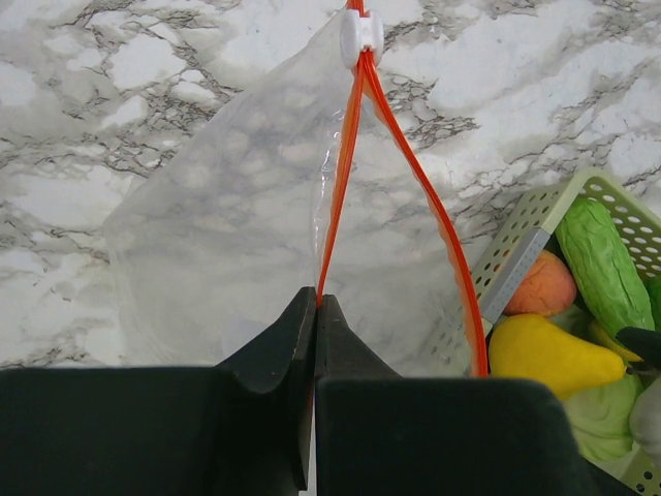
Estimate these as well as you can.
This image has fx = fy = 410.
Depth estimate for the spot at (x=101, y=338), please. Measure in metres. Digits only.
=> 0.329
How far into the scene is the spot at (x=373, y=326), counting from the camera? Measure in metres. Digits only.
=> 0.367
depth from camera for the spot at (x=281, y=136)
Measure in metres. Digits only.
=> 0.344
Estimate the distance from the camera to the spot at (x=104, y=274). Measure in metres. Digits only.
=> 0.327
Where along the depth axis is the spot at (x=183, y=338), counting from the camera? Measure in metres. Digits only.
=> 0.340
